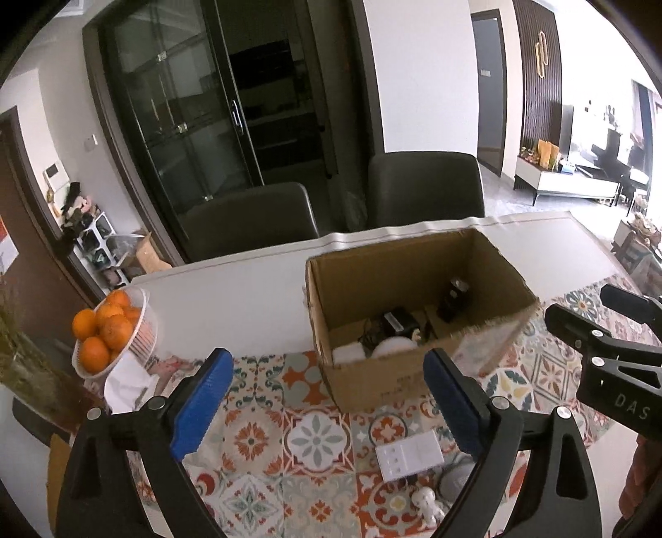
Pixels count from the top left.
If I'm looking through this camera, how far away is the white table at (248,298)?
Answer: ~19.5 in
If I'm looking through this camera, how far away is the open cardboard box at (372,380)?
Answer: ~8.9 in
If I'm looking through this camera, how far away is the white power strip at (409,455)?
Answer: ~9.4 in
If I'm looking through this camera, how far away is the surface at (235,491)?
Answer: ~9.3 in
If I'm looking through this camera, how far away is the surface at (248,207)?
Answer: ~24.3 in
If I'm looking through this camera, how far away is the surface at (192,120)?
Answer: ~42.7 in
